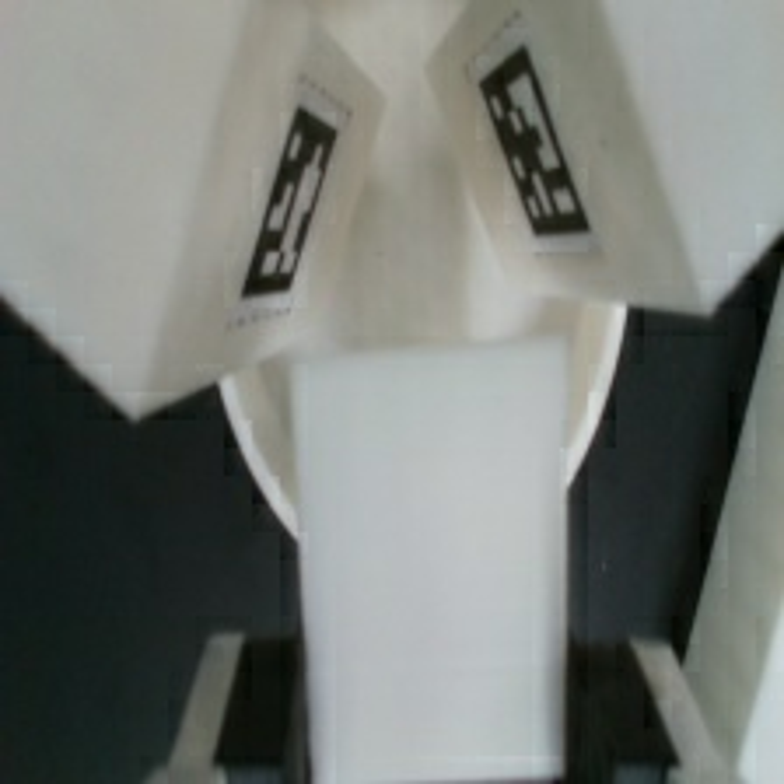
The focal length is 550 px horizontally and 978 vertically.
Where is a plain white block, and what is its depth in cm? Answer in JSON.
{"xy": [421, 526], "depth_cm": 8.0}
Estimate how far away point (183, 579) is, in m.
0.174
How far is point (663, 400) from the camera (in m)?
0.166
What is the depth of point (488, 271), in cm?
15.4
